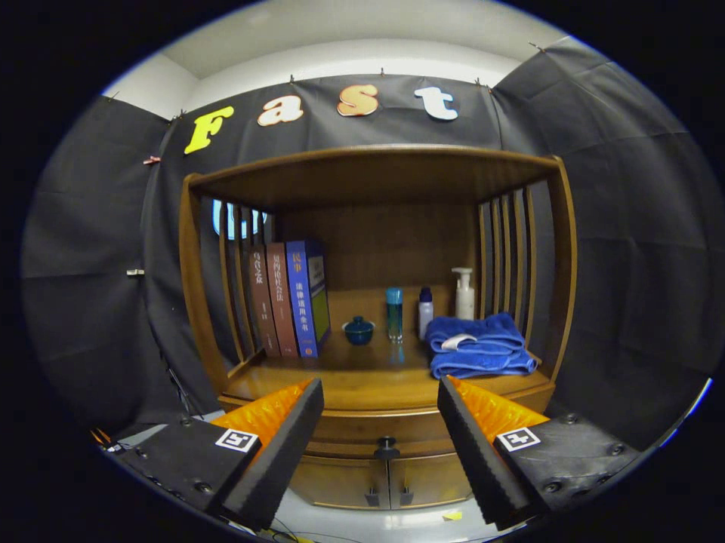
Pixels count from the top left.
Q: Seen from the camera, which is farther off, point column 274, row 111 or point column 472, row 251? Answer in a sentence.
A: Out of point column 274, row 111 and point column 472, row 251, the one further from the camera is point column 274, row 111.
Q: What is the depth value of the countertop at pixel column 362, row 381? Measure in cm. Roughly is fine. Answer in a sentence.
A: From where the picture was taken, the countertop at pixel column 362, row 381 is about 37 cm away.
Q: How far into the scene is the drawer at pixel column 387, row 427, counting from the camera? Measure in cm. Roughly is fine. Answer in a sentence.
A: The camera is separated from the drawer at pixel column 387, row 427 by 27 cm.
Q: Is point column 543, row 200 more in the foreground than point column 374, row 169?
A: no
